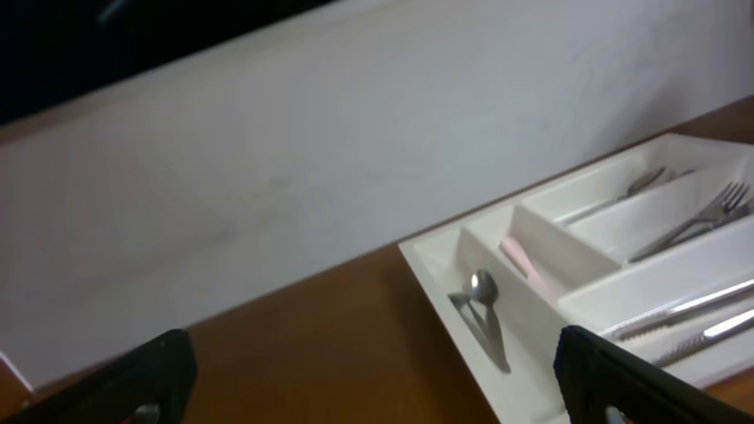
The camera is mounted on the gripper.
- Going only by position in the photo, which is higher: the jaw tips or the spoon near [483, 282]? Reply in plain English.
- In the photo, the spoon near [483, 282] appears higher than the jaw tips.
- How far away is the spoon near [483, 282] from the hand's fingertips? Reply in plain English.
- From the end effector fingertips to the spoon near [483, 282] it is 0.380 meters.
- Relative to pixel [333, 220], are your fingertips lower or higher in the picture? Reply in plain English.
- The fingertips are lower in the picture.
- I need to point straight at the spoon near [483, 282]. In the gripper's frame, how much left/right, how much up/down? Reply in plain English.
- In the gripper's frame, pointing the fingers straight at the spoon near [483, 282] calls for a shift of 0.124 meters to the right and 0.199 meters down.
